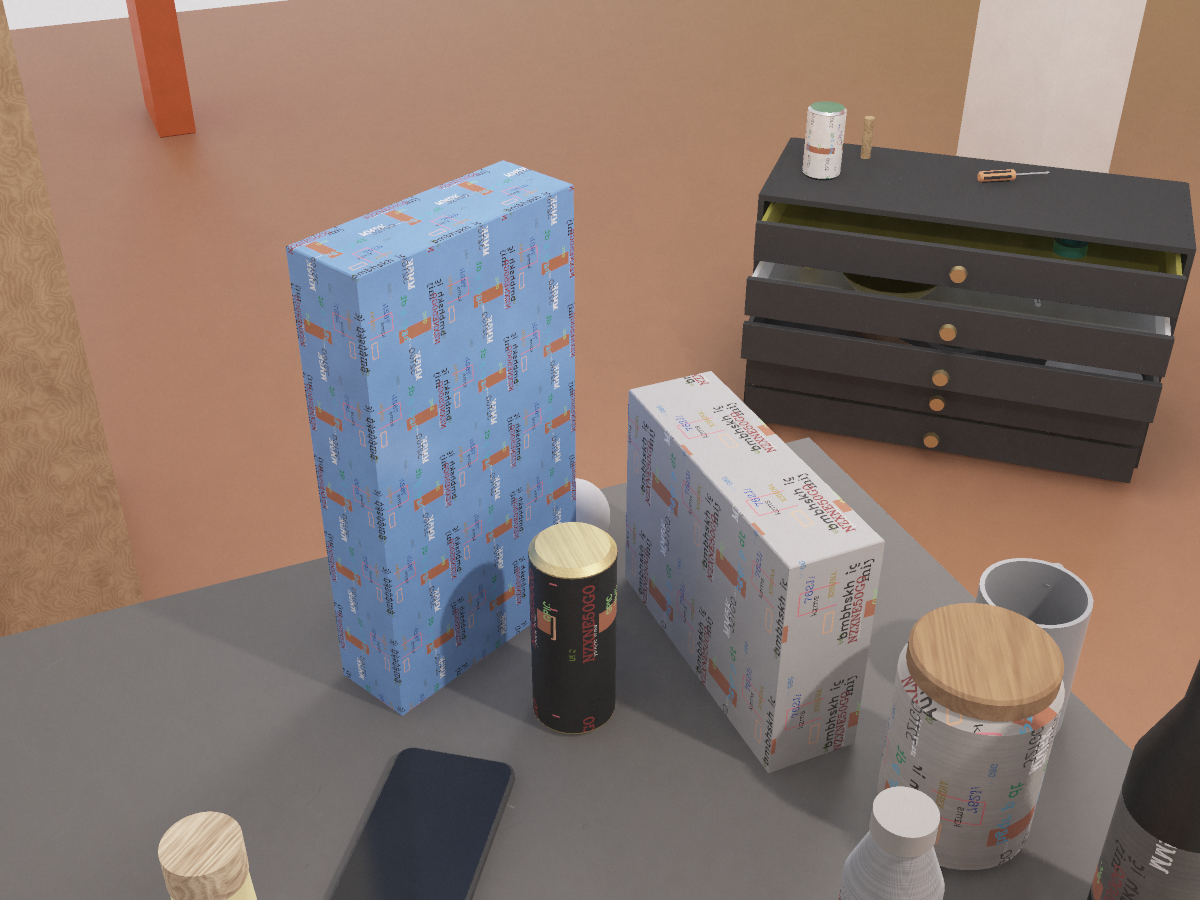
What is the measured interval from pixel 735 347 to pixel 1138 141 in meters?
1.67

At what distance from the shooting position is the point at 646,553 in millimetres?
939

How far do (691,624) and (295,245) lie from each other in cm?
35.6

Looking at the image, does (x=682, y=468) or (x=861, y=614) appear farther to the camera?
(x=682, y=468)

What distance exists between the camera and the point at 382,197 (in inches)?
132.18

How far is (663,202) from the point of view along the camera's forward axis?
131.43 inches

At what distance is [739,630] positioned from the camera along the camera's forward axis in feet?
2.70

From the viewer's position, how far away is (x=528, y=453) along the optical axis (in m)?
0.87

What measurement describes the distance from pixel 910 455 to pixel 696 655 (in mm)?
1590

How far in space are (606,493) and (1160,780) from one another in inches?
20.76

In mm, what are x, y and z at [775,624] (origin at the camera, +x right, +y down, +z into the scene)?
(100, 100, 775)

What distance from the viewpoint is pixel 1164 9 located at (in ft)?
15.67

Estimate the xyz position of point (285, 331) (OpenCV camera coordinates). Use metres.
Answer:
(-0.645, -0.243, 2.779)

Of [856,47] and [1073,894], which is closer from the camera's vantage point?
[1073,894]

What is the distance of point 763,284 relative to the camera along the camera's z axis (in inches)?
88.84

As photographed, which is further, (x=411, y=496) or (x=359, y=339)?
(x=411, y=496)

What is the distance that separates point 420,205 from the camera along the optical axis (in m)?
0.78
